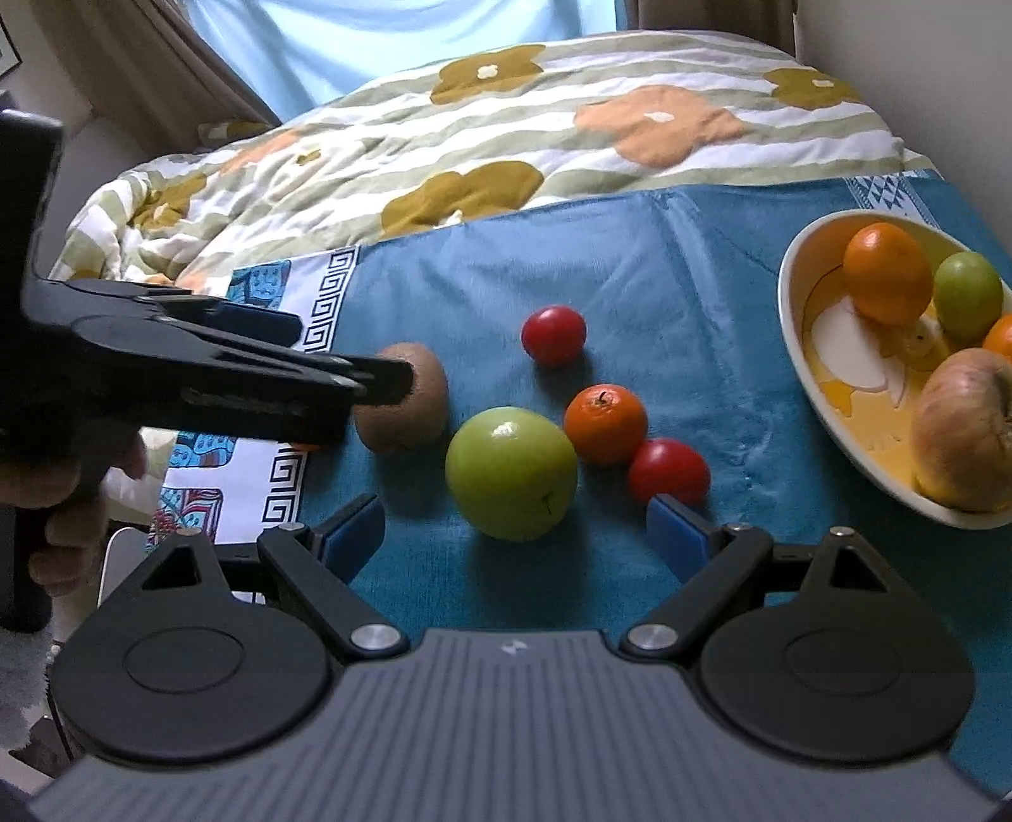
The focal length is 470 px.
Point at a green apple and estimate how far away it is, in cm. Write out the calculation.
Pixel: (512, 472)
Endpoints: (445, 459), (576, 488)
Size in pixels = sqrt((576 - 445)^2 + (488 - 459)^2) = 134 px
Real size ≈ 5.3 cm
Distance = focal length * real size / size in pixels = 470 * 5.3 / 134 = 18.6 cm
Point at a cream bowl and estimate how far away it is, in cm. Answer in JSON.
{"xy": [799, 355], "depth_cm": 18.1}
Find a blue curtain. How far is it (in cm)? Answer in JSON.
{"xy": [405, 37], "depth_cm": 114.8}
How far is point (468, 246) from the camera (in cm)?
31.7
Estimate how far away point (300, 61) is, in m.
1.16
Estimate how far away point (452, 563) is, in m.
0.20
